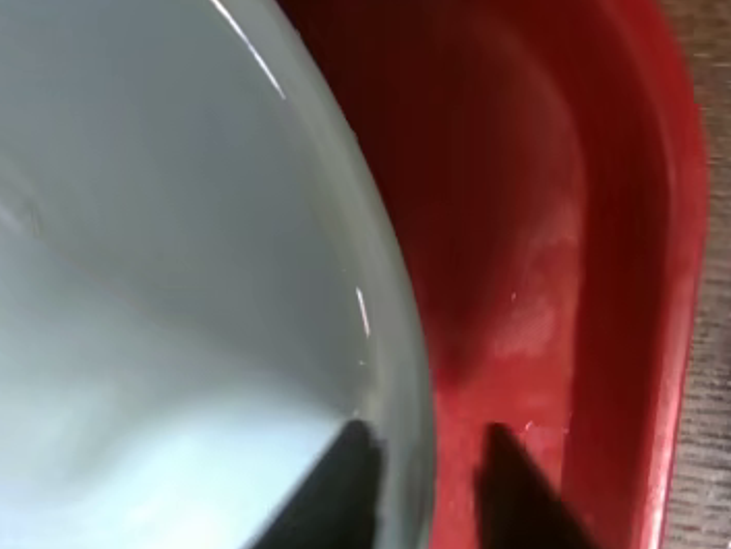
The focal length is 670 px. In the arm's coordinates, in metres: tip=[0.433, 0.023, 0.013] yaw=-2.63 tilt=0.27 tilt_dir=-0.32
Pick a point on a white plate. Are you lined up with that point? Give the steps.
White plate: at (90, 307)
Spot straight below the gripper: (421, 455)
Offset right in the picture: about -0.058 m
Offset up in the picture: about 0.014 m
Picture right, in the arm's axes = (cos(yaw), sin(yaw)) = (cos(-2.63), sin(-2.63)) = (-0.872, -0.490)
Picture up, in the arm's axes = (-sin(yaw), cos(yaw)) = (0.490, -0.872)
Move = offset right * picture right + offset up * picture up = -0.058 * (-0.872, -0.490) + 0.014 * (0.490, -0.872) = (0.057, 0.016) m
Goal = tip + move = (0.433, 0.023) + (0.057, 0.016) = (0.490, 0.039) m
Distance to move = sqrt(0.057^2 + 0.016^2) = 0.059 m
Lined up (within 0.02 m)? 0.059 >= 0.02, so no
